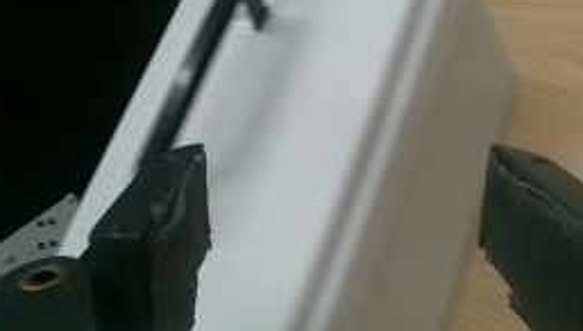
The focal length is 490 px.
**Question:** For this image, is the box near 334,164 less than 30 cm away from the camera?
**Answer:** Yes.

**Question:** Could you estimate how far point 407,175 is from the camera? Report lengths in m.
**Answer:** 0.198 m.

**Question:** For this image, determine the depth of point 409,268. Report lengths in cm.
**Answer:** 23.0 cm.

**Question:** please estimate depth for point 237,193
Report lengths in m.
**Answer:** 0.220 m.

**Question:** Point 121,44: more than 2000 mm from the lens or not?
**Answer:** No.

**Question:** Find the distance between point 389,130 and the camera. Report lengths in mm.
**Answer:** 192 mm.

